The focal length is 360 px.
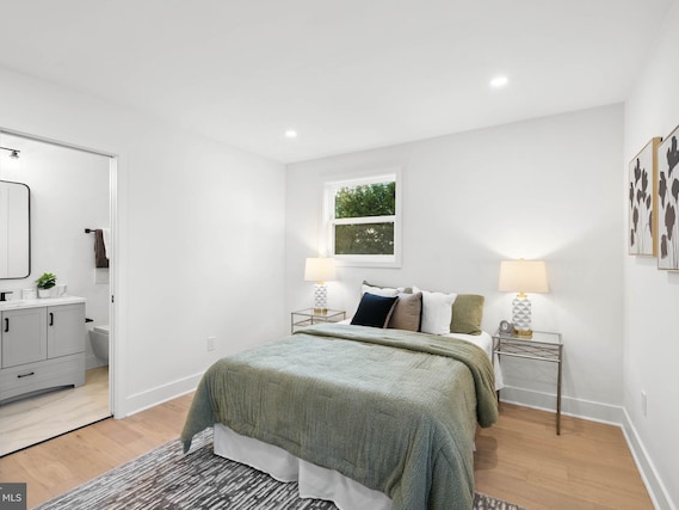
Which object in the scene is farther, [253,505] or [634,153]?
[634,153]

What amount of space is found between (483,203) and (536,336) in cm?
125

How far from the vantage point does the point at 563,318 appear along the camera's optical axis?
312 cm

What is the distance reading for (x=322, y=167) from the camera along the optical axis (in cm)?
441

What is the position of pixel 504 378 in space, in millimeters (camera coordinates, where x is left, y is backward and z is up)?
(-1484, -3348, -1112)

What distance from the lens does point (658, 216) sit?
1938 mm

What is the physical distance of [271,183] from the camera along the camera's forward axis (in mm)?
4458

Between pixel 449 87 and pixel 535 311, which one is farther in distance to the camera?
pixel 535 311

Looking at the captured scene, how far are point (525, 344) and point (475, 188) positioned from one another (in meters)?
1.46

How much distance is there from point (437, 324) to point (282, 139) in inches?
92.2

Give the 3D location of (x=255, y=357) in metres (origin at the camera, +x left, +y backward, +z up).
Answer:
(0.54, -2.30, -0.66)

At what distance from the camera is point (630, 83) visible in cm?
256

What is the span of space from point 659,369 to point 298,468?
2.01 m

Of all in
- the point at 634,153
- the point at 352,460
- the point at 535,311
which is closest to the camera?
the point at 352,460

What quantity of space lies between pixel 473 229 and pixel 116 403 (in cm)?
344

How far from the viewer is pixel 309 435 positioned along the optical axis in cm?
188

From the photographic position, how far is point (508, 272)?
9.87 ft

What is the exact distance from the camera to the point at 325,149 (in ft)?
13.4

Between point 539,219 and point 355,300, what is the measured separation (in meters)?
2.01

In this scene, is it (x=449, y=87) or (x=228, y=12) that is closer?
(x=228, y=12)

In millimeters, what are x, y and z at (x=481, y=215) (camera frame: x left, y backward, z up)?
(-1329, -3469, 371)

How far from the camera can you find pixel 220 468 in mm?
2184

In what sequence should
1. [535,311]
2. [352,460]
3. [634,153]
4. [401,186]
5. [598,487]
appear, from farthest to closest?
1. [401,186]
2. [535,311]
3. [634,153]
4. [598,487]
5. [352,460]
